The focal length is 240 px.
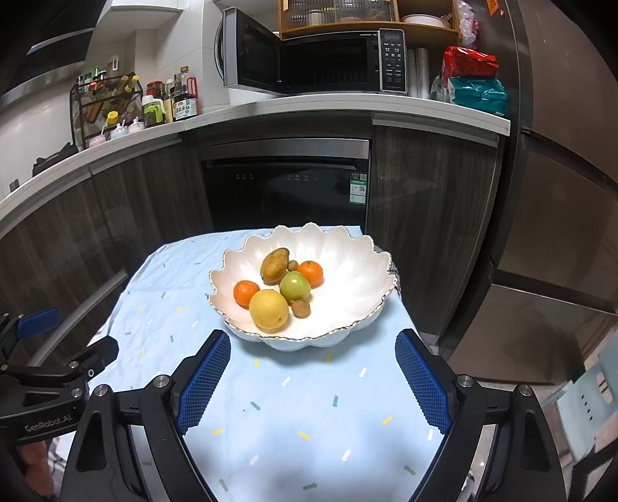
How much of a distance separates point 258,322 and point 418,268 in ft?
1.694

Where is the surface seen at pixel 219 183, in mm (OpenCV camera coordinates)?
(-325, -291, 753)

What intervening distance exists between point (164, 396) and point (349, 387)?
9.57 inches

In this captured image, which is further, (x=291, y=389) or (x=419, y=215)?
(x=419, y=215)

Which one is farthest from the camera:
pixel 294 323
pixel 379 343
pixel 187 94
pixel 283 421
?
pixel 187 94

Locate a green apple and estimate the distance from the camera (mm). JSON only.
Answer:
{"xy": [294, 285], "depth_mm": 356}

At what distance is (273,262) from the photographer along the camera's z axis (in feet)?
1.356

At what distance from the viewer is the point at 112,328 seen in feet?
1.048

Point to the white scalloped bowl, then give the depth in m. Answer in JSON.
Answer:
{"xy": [347, 266], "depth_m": 0.431}

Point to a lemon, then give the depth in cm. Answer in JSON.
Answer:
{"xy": [268, 311], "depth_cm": 30.7}

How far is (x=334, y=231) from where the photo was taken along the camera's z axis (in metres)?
0.457

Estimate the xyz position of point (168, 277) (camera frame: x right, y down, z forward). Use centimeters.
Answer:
(-31.3, 2.5, 44.9)

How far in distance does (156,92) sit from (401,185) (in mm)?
1114

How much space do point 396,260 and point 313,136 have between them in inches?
16.41

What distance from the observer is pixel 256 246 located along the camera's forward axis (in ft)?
1.463

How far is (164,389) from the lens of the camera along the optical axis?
0.063m

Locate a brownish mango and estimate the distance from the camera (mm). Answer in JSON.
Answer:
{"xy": [274, 264], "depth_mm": 409}

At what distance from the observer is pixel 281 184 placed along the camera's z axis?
671mm

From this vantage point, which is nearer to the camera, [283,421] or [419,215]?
[283,421]

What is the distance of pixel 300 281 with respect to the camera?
358 mm

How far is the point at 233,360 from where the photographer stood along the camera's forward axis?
29.7 centimetres
